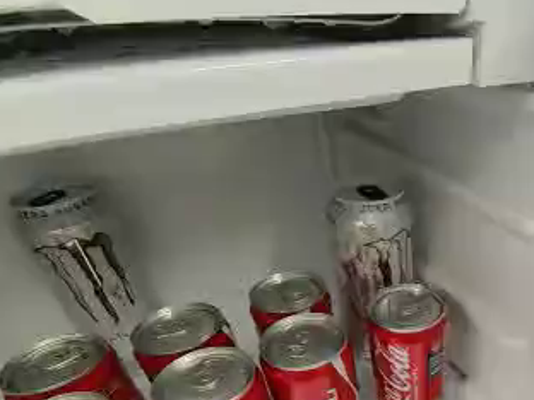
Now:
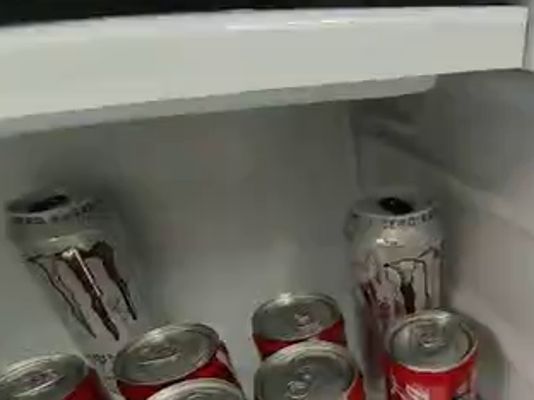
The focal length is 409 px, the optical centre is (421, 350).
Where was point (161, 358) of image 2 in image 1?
[173, 332]
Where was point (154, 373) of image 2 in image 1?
[169, 344]
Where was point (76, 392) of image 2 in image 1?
[102, 362]
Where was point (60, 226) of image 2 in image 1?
[62, 219]
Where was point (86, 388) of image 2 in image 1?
[111, 359]
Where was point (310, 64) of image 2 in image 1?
[311, 88]
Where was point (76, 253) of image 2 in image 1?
[76, 244]
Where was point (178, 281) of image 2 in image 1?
[168, 267]
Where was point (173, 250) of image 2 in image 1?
[162, 238]
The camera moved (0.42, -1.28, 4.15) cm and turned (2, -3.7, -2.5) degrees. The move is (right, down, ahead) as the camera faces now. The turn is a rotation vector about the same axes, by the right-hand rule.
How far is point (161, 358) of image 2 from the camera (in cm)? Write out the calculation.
Match in image 1: (173, 332)
Lens distortion: small
Without the rotation = (173, 332) rotated by (-2, 3.7, 2.5) degrees = (209, 337)
Shift in x = 209 - 161 = 48 px
Pixels from centre = 209 - 421 = -212 px
Depth = (focal length * move right - pixels from centre * move ahead) / shift = (409 * 0.42 - (-212) * 4.15) / 48 = (171.78 - (-879.8)) / 48 = 1051.58 / 48 = 21.9 cm
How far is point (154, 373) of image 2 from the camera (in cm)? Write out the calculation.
Match in image 1: (169, 344)
Lens distortion: small
Without the rotation = (169, 344) rotated by (-2, 3.7, 2.5) degrees = (204, 348)
Shift in x = 204 - 154 = 50 px
Pixels from centre = 204 - 421 = -217 px
Depth = (focal length * move right - pixels from centre * move ahead) / shift = (409 * 0.42 - (-217) * 4.15) / 50 = (171.78 - (-900.55)) / 50 = 1072.33 / 50 = 21.4 cm
